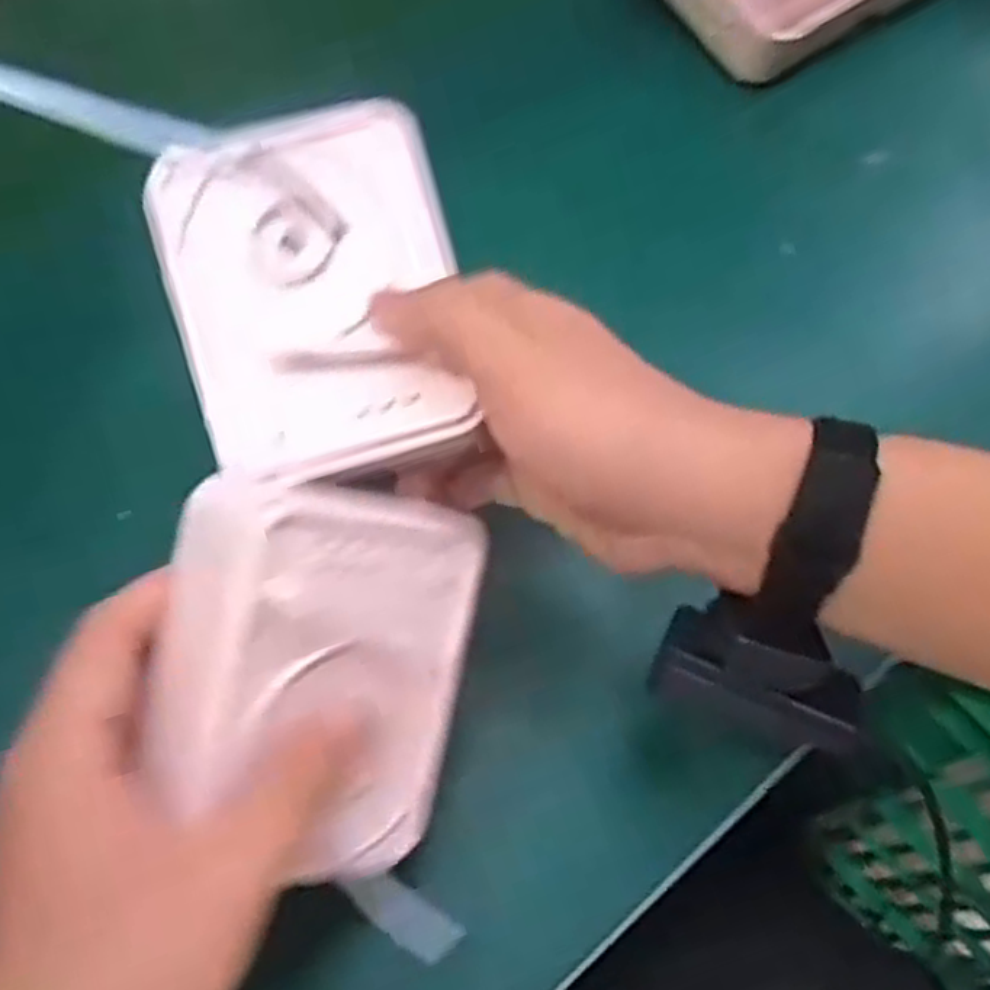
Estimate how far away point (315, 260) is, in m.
0.361
